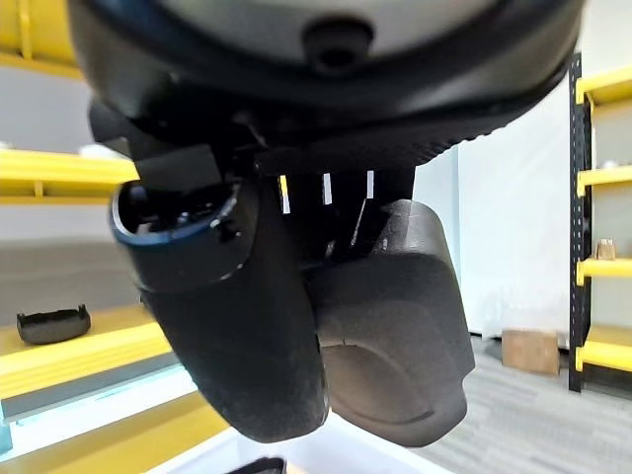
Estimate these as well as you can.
quick check: the spot at pixel (490, 79) or the spot at pixel (566, 391) closer to cam? -> The spot at pixel (490, 79) is closer to the camera.
For this image, determine the depth of the spot at pixel (584, 246). -> Somewhere near 124.2 cm.
Between the spot at pixel (566, 391) and the spot at pixel (468, 133), what's the distance? -> That's roughly 178.0 cm.
How far apart, point to point, are the spot at pixel (490, 79) and the spot at pixel (586, 244)? -> Straight line: 166.0 cm.
Who is nearer to the camera, the spot at pixel (586, 244) or the spot at pixel (236, 284)? -> The spot at pixel (236, 284) is the nearer one.
